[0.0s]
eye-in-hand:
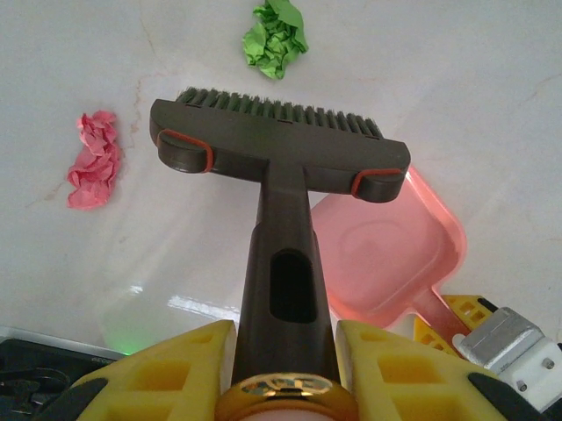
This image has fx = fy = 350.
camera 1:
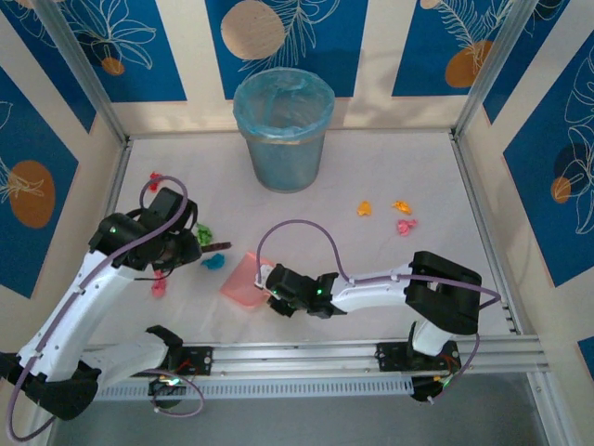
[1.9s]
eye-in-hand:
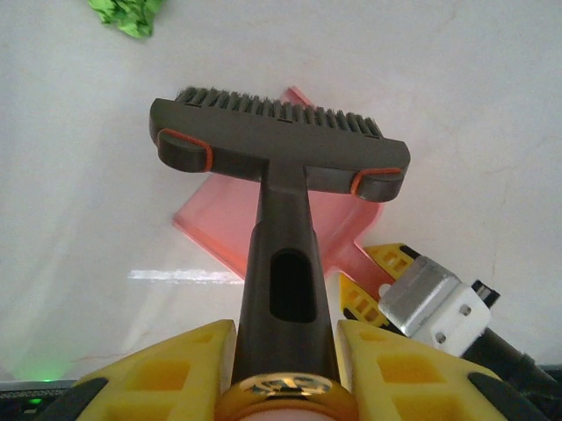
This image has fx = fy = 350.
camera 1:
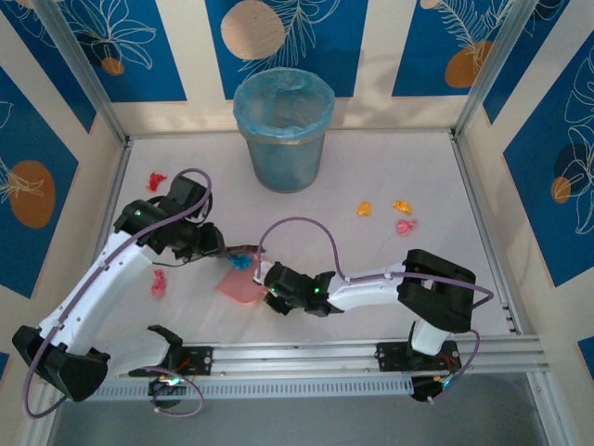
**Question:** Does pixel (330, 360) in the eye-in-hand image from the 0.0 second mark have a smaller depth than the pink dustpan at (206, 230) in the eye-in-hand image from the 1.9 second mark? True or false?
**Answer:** true

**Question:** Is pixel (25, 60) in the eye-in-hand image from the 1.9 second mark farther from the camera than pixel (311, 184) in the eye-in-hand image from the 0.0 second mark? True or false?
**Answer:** true

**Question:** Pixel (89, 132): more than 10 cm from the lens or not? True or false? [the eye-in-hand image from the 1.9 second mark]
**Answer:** true

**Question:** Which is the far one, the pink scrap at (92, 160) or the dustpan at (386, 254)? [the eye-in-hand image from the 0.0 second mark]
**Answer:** the dustpan

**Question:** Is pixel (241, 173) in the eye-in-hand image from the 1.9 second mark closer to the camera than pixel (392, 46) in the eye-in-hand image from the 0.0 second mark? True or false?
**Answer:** true

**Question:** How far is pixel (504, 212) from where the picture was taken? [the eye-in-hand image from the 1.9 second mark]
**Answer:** 35.8 cm

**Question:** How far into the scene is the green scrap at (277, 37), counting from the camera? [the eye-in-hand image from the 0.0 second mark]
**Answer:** 27.9 cm

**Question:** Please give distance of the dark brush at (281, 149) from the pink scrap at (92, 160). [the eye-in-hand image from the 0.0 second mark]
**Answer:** 18.6 cm

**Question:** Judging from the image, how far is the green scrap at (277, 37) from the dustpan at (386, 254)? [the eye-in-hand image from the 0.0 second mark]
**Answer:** 21.8 cm

